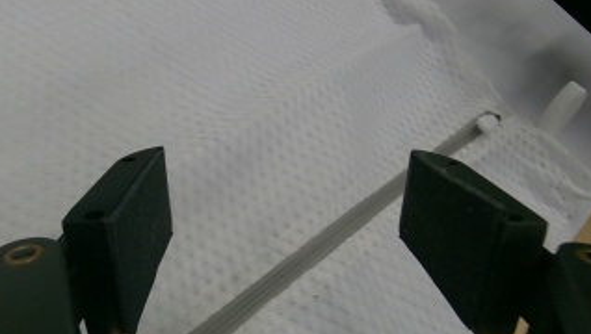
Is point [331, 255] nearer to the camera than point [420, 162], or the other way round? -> point [420, 162]
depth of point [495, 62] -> 32.8 centimeters
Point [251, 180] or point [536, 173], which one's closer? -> point [251, 180]
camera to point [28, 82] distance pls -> 18.0 centimeters
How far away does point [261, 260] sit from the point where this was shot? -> 18.1 centimeters
